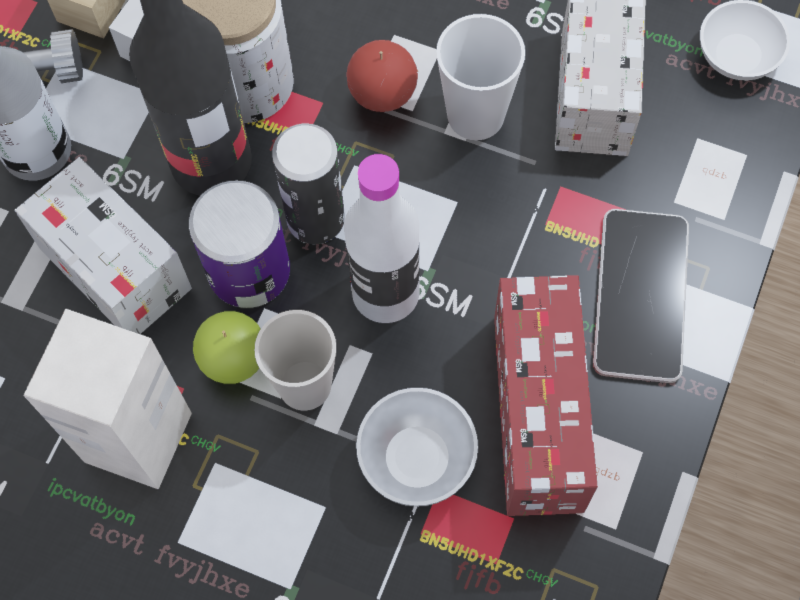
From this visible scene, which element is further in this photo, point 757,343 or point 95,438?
point 757,343

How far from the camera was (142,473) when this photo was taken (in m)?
1.08

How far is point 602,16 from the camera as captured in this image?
47.19 inches

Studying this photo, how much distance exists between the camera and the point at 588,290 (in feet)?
3.90

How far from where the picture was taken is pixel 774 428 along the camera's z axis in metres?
1.98

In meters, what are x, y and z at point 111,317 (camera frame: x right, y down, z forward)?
(-0.248, 0.015, 1.154)

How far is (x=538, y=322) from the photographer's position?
1.08 metres

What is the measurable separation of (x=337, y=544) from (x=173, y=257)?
27.5 centimetres

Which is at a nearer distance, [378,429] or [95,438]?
[95,438]

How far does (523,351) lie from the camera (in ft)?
3.51

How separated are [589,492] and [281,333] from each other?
0.28 meters

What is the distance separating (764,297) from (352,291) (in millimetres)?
1074

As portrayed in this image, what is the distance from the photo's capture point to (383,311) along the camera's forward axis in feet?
3.79

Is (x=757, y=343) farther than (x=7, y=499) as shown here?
Yes

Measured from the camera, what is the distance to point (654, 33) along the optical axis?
4.218ft

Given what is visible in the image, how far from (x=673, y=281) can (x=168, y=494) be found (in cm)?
47.4

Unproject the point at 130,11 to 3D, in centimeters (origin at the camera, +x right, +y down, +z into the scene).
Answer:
(-25.0, -26.8, 124.4)
